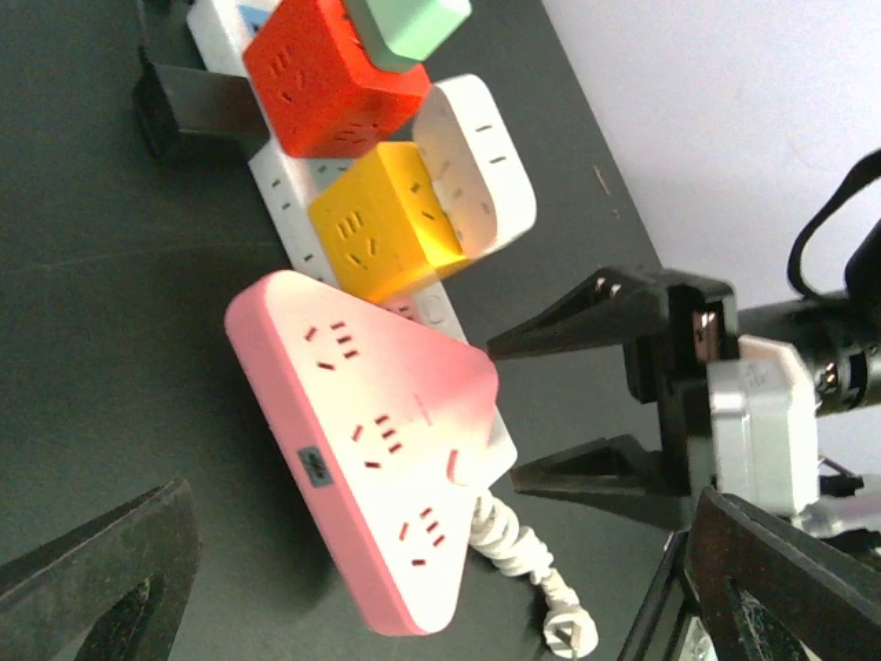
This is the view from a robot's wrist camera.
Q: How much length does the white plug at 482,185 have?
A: I'd say 2.5 inches.
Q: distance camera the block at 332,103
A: Around 9.5 inches.
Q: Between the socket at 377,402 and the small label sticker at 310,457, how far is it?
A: Estimated: 1.4 inches.
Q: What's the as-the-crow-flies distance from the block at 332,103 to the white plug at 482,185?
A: About 3.5 inches.
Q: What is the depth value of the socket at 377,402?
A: Approximately 8.7 inches.
